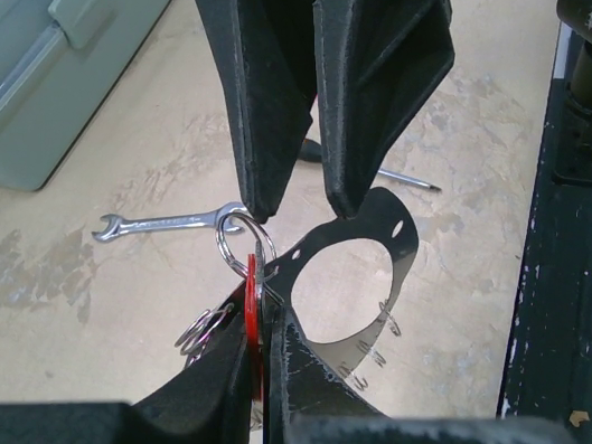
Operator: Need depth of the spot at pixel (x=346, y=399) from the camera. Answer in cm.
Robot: 8.2
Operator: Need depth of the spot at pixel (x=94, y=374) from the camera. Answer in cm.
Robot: 42.1
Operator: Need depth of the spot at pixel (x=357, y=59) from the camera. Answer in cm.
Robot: 13.5
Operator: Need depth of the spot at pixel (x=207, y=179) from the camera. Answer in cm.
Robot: 51.7
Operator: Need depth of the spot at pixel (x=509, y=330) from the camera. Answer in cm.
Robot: 36.4
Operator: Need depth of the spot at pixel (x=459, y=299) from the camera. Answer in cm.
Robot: 38.5
